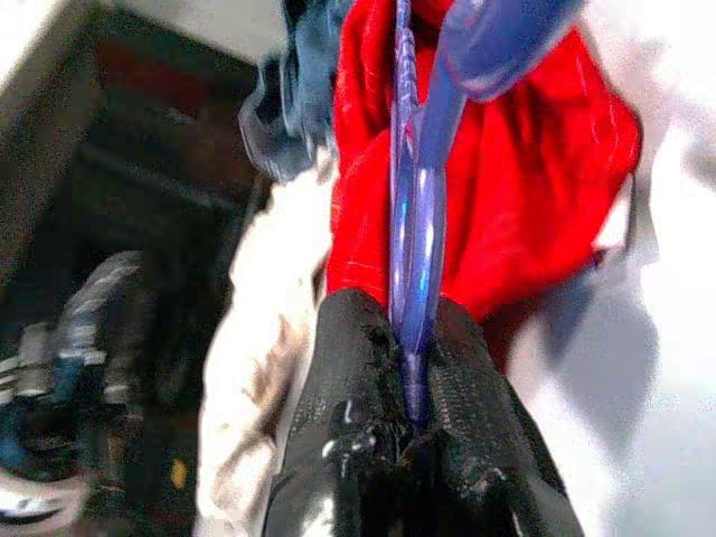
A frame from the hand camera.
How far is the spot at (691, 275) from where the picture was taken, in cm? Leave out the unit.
11.7
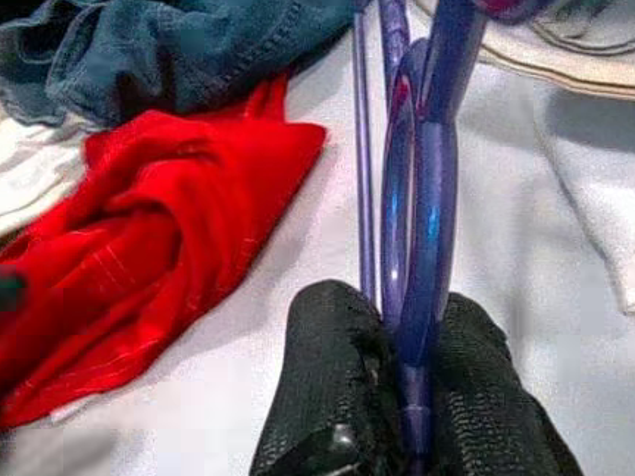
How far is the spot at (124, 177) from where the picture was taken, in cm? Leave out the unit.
31.7
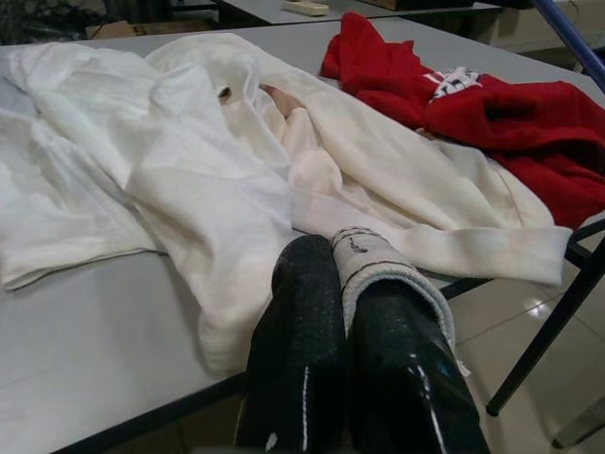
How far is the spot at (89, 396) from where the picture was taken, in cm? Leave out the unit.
18.4
